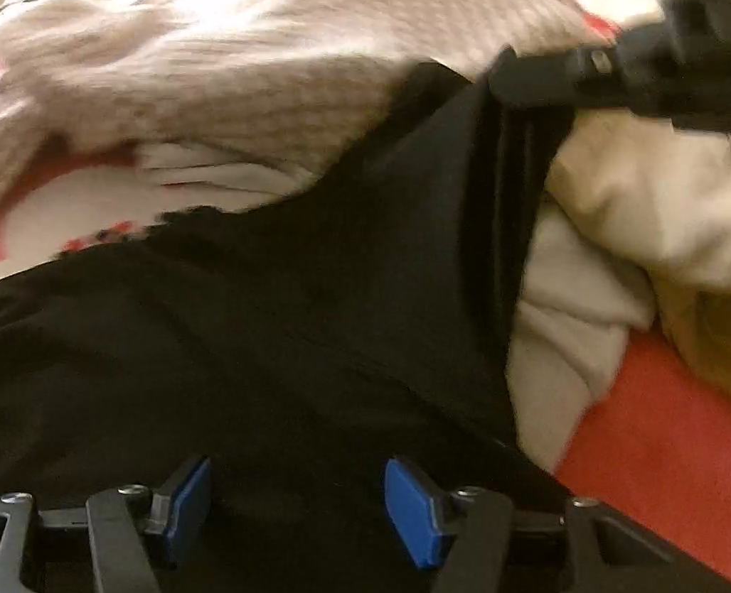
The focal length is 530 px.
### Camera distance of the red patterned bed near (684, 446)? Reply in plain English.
Measured from the camera, the red patterned bed near (684, 446) is 21.1 cm away.

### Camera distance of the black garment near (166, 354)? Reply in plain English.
Measured from the camera, the black garment near (166, 354) is 18.4 cm away.

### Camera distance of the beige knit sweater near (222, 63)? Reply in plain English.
Measured from the camera, the beige knit sweater near (222, 63) is 25.9 cm away.

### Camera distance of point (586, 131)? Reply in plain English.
Measured from the camera, point (586, 131) is 28.4 cm away.

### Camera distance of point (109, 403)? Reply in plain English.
Measured from the camera, point (109, 403) is 16.6 cm away.

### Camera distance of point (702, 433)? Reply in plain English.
Measured from the camera, point (702, 433) is 22.0 cm away.

